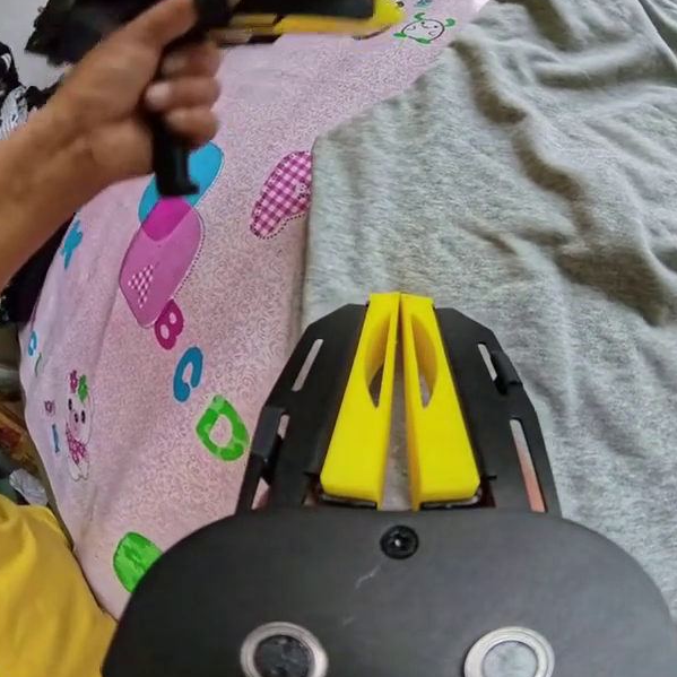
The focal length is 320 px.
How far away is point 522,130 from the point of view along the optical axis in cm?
17.1

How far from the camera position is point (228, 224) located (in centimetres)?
28.8

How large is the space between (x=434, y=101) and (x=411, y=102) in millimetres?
19

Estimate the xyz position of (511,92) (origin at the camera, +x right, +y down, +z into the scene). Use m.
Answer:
(0.129, -0.190, 0.173)

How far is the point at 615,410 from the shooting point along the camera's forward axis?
0.439ft

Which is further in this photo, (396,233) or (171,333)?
(171,333)

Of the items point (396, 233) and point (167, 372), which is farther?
point (167, 372)

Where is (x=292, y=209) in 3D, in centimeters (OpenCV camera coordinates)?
(-4.2, -10.8, 25.8)

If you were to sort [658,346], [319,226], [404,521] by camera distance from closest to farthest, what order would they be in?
[404,521]
[658,346]
[319,226]

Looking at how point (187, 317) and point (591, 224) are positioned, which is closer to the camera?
point (591, 224)

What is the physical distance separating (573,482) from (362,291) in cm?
17.1

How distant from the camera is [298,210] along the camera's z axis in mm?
254

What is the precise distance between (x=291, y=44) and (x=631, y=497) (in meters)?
0.610

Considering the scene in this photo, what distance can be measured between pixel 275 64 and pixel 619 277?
0.472 m

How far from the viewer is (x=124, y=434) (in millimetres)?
309

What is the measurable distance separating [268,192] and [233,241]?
0.055 meters

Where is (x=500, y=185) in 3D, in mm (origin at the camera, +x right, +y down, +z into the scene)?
(107, -102, 179)

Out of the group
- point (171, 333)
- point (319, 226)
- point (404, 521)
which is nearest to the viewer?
point (404, 521)

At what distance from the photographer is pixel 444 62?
198 millimetres

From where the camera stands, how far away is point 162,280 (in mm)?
316

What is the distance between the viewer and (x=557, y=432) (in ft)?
0.481

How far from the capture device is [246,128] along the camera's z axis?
316mm

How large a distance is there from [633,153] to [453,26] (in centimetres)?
26.3
